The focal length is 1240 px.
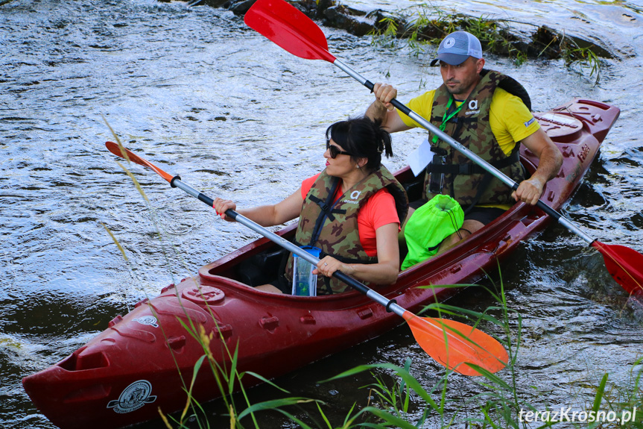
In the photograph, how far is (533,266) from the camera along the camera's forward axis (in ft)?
27.8

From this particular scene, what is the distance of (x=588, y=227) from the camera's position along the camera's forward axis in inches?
372

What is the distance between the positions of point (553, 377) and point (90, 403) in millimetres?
2454

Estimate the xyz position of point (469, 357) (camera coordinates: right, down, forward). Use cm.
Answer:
(62, 60, 521)

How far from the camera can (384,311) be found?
671 cm

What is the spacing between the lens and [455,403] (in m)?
5.90

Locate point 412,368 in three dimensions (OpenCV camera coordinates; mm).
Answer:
(483, 820, 6586)

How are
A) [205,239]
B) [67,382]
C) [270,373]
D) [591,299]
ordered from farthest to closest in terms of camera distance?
[205,239], [591,299], [270,373], [67,382]

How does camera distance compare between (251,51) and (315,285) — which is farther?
(251,51)

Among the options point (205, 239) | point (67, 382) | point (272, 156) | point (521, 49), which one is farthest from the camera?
point (521, 49)

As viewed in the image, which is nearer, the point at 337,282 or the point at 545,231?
the point at 337,282

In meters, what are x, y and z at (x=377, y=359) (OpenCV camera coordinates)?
(0.30, 0.78, 6.68)

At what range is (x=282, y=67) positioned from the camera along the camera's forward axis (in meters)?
17.2

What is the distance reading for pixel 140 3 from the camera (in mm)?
22016

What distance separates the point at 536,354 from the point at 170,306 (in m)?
2.14

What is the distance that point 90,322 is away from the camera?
7156 millimetres

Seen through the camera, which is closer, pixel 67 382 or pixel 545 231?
pixel 67 382

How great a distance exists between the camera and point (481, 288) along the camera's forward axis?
7875mm

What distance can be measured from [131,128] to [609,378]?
8.05m

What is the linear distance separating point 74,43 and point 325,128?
6.56m

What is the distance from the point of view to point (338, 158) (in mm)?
6172

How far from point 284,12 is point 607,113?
11.1 ft

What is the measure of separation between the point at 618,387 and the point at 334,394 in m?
1.51
